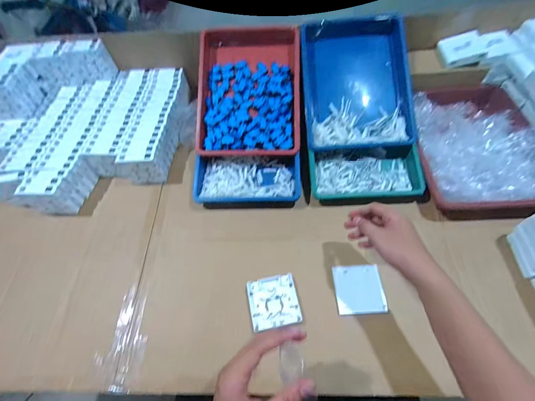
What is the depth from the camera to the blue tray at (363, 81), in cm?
65.6
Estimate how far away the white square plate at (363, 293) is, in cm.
52.8
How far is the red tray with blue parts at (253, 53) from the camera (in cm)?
67.1
